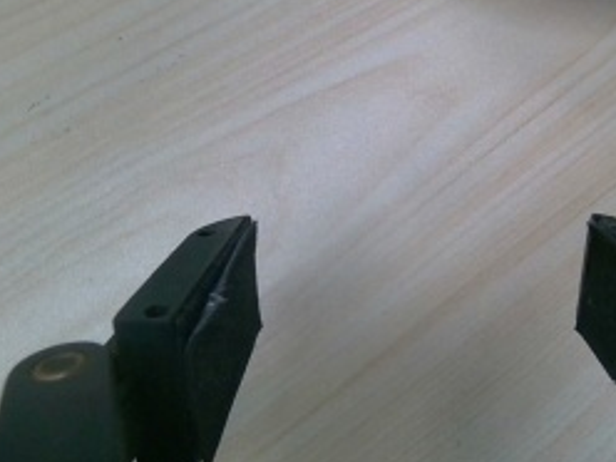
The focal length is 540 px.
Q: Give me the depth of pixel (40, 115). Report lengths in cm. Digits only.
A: 15.4
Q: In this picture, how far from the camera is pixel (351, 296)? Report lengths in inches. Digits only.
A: 5.8
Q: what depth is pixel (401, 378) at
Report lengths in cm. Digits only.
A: 14.5
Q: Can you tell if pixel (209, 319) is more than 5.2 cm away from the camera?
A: yes
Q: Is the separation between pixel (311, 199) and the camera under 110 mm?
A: no
